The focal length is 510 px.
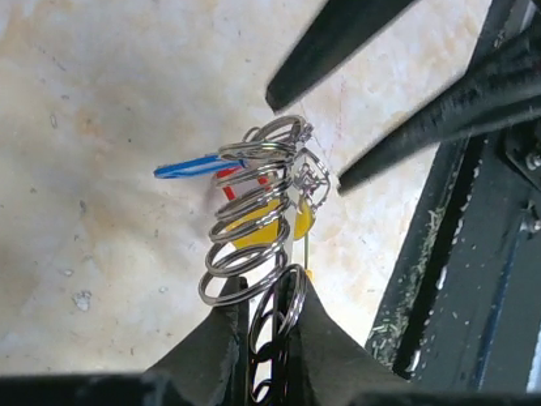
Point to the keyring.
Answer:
(237, 249)

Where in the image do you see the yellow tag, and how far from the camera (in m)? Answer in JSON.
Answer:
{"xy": [262, 230], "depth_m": 0.127}

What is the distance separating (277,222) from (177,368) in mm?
54

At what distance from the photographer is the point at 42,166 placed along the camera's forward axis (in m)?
0.232

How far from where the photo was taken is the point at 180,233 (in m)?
0.263

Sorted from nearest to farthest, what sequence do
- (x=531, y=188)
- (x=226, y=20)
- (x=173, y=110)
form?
(x=173, y=110)
(x=226, y=20)
(x=531, y=188)

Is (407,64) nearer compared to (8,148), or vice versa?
(8,148)

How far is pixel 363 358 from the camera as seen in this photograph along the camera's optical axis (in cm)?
8.5

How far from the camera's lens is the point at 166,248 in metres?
0.258

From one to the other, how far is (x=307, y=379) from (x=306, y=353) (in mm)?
14

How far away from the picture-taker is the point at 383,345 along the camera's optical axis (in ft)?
1.132

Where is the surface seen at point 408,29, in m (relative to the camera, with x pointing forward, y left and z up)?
(0.383, -0.103, 0.129)

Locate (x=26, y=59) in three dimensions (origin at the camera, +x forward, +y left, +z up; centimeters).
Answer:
(23.6, 11.2, 6.6)

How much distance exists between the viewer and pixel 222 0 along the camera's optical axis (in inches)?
11.78

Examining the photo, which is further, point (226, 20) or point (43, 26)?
point (226, 20)

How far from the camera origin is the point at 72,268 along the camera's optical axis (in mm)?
232

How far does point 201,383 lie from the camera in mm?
73

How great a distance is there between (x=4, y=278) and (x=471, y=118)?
0.646 ft

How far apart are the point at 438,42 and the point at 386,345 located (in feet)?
0.770
